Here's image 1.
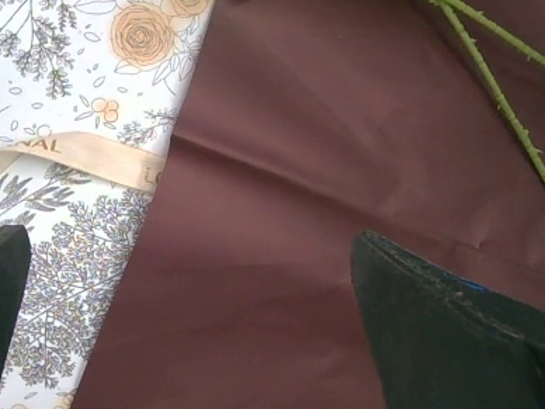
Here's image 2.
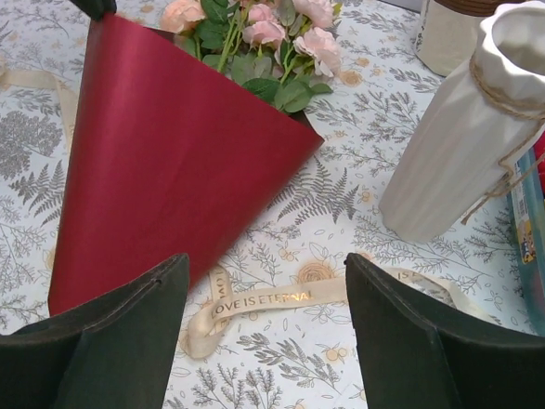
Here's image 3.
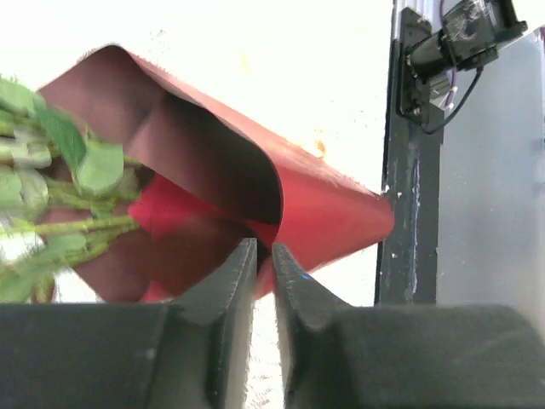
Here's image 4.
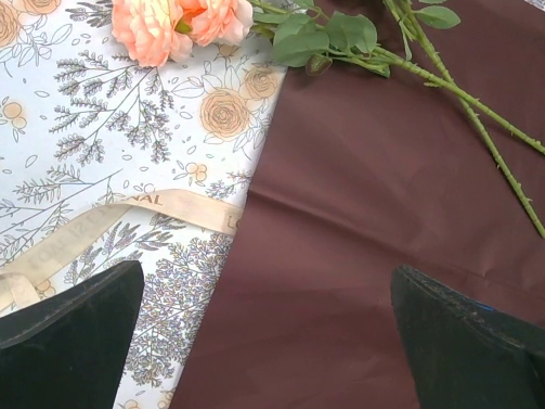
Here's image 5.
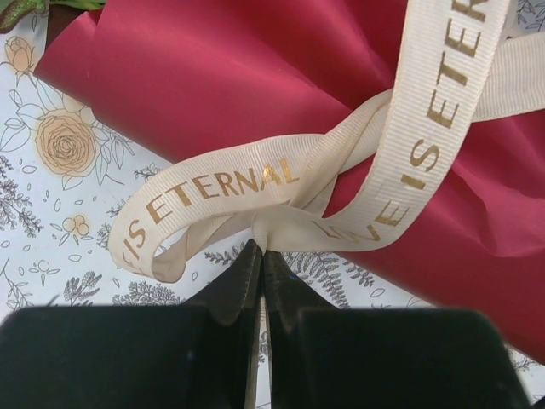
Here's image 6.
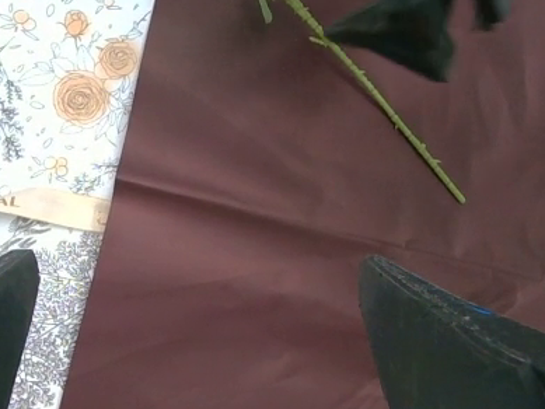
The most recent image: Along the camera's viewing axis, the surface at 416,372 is 115 mm out.
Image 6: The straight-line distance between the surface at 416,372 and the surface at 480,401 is 25 mm.
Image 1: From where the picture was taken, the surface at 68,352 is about 326 mm away.
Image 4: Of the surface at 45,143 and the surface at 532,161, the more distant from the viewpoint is the surface at 532,161.
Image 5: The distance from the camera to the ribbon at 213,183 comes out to 123 mm.
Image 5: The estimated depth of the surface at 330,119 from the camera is 126 mm.
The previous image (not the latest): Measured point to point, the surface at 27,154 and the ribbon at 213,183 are 156 mm apart.
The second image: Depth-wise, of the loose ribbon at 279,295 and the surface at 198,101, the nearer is the surface at 198,101.
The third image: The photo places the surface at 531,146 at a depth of 724 mm.
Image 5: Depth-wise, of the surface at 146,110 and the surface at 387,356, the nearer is the surface at 387,356.
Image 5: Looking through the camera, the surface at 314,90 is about 126 mm away.
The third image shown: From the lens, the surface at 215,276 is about 99 mm away.
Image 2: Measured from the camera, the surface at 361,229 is 422 mm away.
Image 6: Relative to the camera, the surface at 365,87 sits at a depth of 453 mm.
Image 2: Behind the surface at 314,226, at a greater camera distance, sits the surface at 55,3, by 197 mm.
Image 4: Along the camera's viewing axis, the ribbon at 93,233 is 320 mm out.
